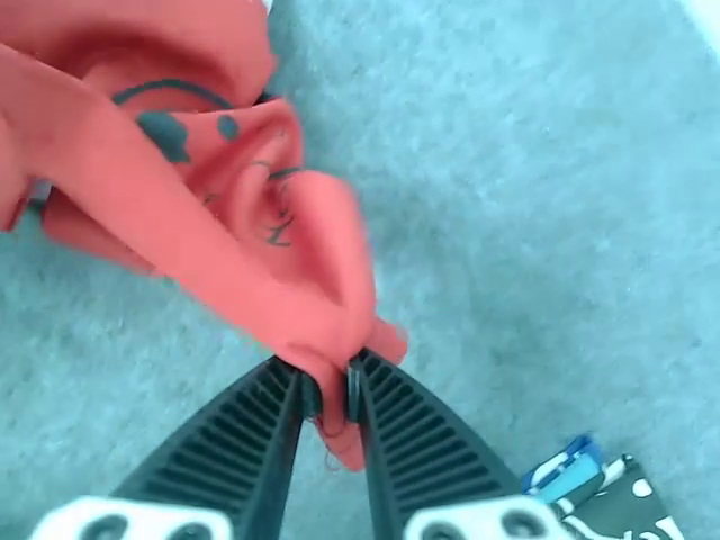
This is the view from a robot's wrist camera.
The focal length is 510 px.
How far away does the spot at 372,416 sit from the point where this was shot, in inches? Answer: 4.1 in
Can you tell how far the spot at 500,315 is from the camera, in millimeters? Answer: 322 mm
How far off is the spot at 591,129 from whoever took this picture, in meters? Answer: 0.331 m
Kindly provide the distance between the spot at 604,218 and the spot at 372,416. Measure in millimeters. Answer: 285 mm
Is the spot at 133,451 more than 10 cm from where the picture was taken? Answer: yep
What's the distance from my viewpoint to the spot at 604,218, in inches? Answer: 13.2 in
